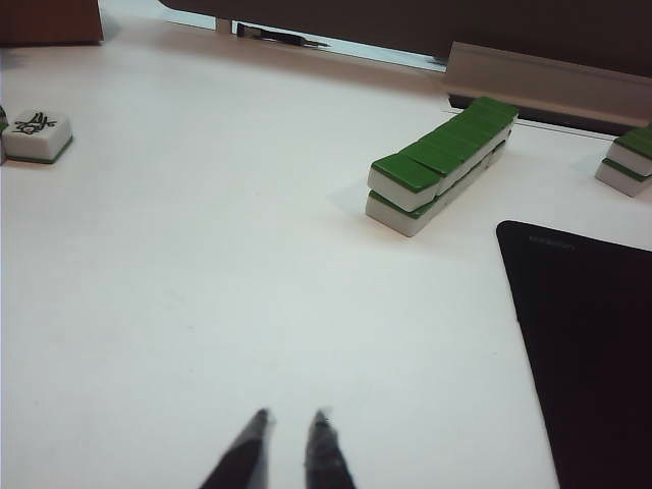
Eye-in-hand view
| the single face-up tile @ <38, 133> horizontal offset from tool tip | left: 21.2 centimeters |
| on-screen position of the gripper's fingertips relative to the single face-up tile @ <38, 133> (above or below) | below |
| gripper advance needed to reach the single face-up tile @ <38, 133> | 27.3 centimeters |
